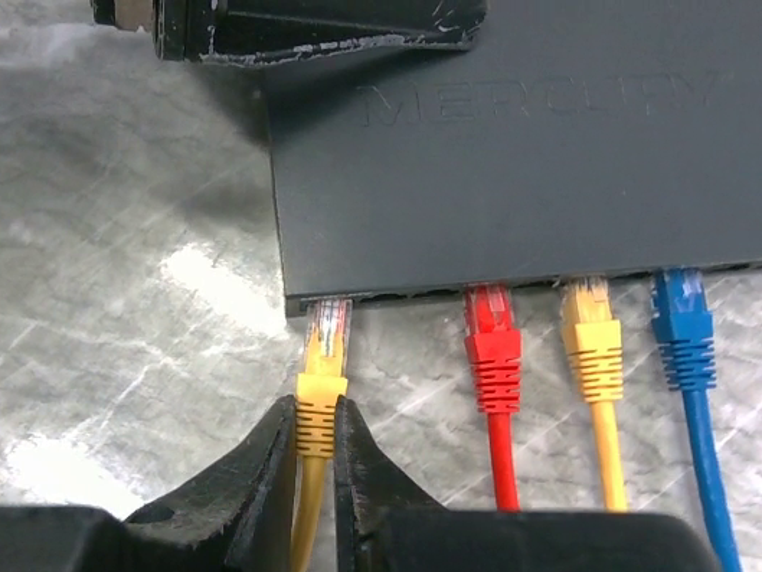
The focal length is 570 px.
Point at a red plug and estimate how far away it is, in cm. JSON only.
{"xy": [494, 342], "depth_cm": 15.1}
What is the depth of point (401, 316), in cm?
16.8
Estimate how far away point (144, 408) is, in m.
0.157
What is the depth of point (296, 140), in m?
0.146
